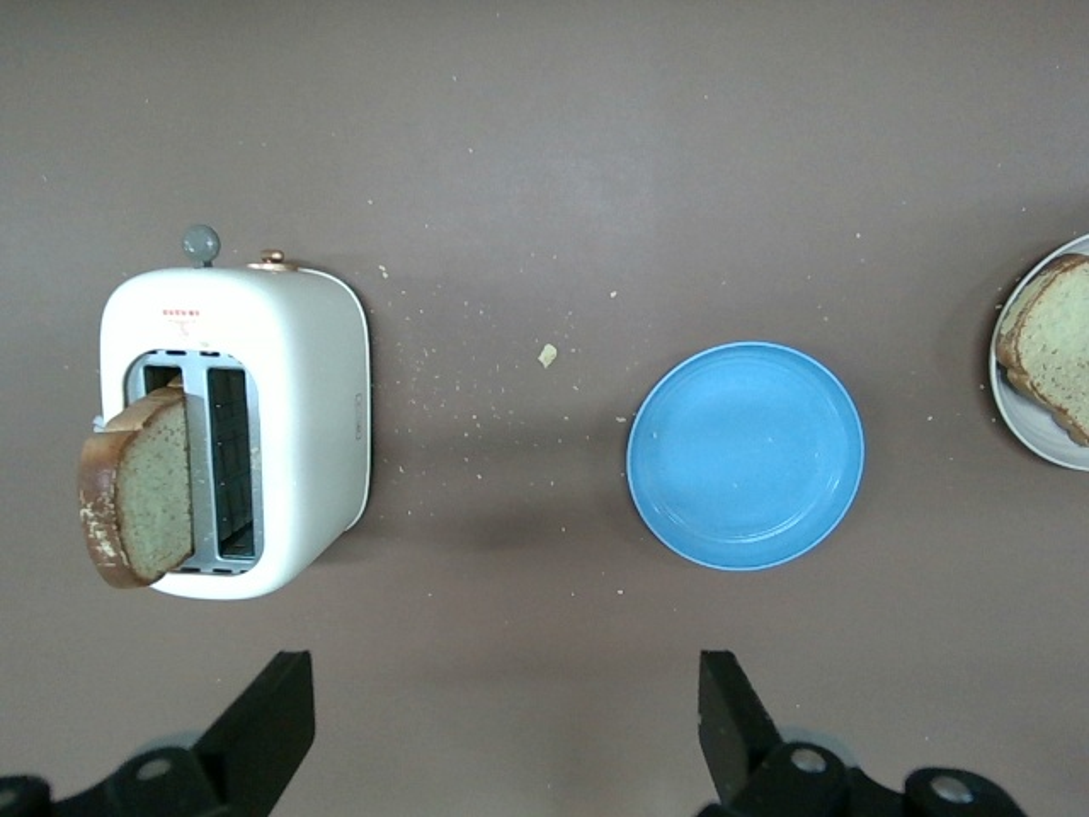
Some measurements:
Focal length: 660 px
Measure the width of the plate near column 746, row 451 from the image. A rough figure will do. 20cm or so.
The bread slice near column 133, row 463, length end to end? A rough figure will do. I'd guess 11cm.
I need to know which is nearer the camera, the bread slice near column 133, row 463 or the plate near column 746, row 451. I'd say the bread slice.
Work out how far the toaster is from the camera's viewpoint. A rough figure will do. I'd estimate 41cm.
